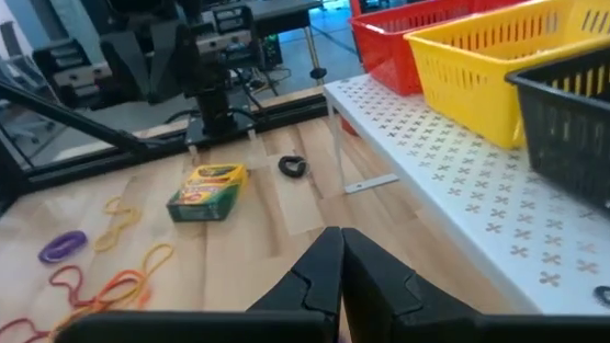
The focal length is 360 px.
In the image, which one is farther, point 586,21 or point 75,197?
point 75,197

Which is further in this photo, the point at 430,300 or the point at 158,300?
the point at 158,300

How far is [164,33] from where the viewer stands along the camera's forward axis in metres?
0.294

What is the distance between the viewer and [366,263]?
7.8 cm

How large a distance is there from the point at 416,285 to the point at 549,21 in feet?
1.024

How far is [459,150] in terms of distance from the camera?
0.218m

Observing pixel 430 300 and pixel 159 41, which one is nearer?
pixel 430 300

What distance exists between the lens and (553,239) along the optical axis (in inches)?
5.70

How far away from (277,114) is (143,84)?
42.2 cm

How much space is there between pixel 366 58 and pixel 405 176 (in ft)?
0.617

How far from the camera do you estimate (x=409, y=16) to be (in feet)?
1.222

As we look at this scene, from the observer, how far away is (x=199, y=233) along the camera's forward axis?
1.402ft

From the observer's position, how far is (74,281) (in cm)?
39.5

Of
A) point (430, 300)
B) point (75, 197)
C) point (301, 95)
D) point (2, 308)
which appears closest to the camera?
point (430, 300)

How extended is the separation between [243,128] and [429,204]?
1.613 ft

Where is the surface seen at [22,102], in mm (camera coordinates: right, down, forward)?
(-445, -109, 565)

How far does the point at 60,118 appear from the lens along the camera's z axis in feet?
1.920

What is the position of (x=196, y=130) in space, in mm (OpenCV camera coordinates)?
(-199, -74, 659)

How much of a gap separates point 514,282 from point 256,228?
1.040 feet

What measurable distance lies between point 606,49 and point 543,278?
0.126 meters

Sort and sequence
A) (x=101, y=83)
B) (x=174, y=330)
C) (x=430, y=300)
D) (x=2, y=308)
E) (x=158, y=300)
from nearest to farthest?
1. (x=174, y=330)
2. (x=430, y=300)
3. (x=101, y=83)
4. (x=158, y=300)
5. (x=2, y=308)

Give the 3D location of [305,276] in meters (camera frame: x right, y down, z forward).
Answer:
(0.000, 0.021, 0.072)

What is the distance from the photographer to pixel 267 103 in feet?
2.475
